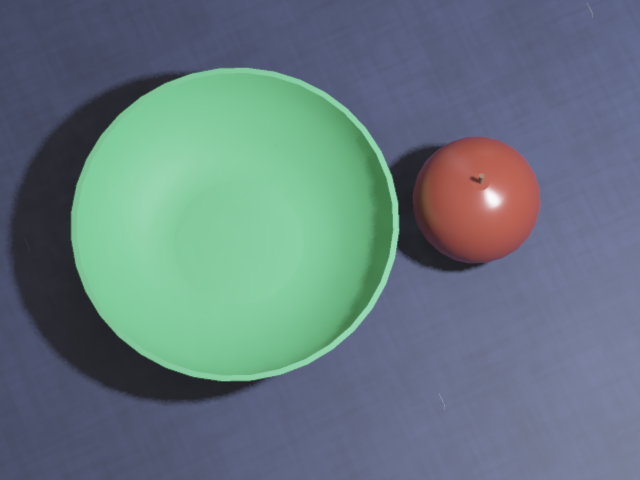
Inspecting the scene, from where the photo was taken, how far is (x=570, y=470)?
1.14 metres

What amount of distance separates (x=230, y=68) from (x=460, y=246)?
0.539 feet

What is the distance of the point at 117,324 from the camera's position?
1125 millimetres

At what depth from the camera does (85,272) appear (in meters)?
1.13

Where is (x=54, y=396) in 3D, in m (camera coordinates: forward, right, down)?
(1.157, -0.148, 0.087)

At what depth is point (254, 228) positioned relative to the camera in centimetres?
118.0

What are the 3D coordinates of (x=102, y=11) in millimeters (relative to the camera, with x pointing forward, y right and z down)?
(1223, -128, -134)

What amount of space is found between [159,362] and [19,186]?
0.15 m

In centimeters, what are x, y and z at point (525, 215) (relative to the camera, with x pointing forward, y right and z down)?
(113.1, 11.2, -1.3)

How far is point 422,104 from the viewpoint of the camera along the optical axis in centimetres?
120.5

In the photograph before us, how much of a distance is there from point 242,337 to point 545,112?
0.22m

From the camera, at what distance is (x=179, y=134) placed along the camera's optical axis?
1.18 m

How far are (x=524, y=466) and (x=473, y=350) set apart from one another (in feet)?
0.23

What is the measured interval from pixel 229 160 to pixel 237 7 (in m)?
0.10

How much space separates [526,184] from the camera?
113.2 centimetres

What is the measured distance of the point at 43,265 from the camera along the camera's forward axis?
117.8cm

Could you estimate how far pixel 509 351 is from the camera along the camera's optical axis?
45.78 inches

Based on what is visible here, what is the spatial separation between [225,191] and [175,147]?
38 millimetres
